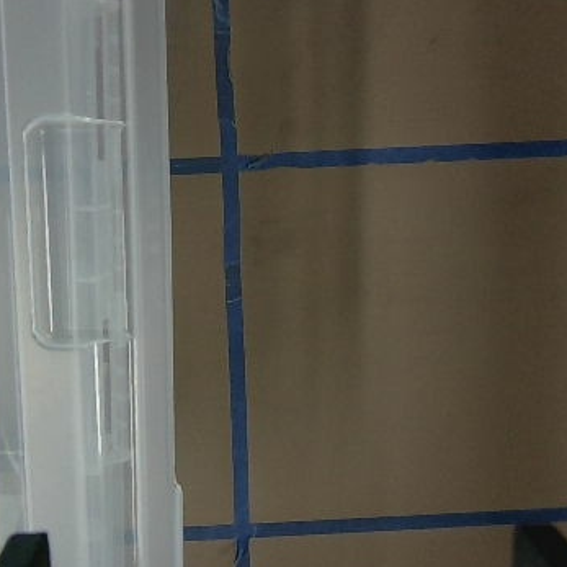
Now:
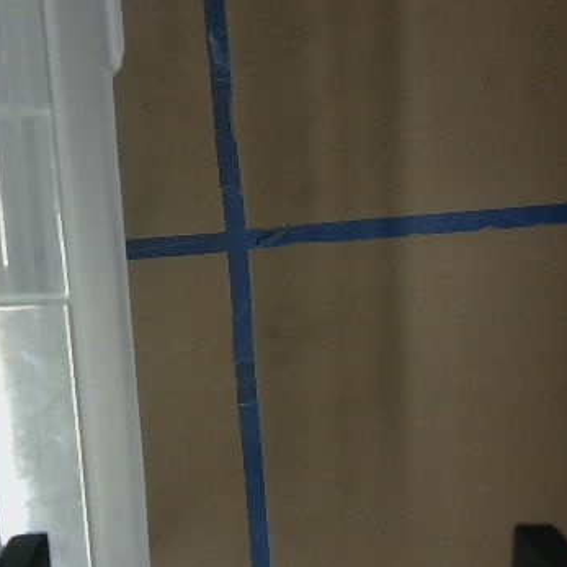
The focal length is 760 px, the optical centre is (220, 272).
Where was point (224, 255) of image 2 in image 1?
[219, 176]
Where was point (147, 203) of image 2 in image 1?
hidden
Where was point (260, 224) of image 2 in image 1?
[249, 151]
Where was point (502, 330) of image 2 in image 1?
[441, 246]
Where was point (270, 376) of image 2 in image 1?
[253, 278]
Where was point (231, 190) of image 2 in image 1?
[227, 122]
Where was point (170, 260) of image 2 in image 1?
[176, 178]
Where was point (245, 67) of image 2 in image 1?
[242, 24]
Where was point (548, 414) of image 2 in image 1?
[477, 317]
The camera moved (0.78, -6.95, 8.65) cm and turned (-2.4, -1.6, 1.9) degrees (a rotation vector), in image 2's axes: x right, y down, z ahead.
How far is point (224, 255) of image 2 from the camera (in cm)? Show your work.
Match in image 1: (219, 176)
Lens distortion: small
Corrected for the turn = (219, 176) rotated by (2.4, 1.6, -1.9) degrees = (237, 143)
Disparity in y = 143 - 255 = -112 px
Pixels from centre = 143 - 272 = -129 px
Depth = (focal length * move down - pixels from centre * move ahead) / disparity = (760 * (-6.95) - (-129) * 8.65) / (-112) = (-5282 - (-1115.85)) / (-112) = -4166.15 / (-112) = 37.2 cm
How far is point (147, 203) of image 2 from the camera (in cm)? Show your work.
Match in image 1: hidden, so can't triangulate
Depth by eye ~ 36.5 cm
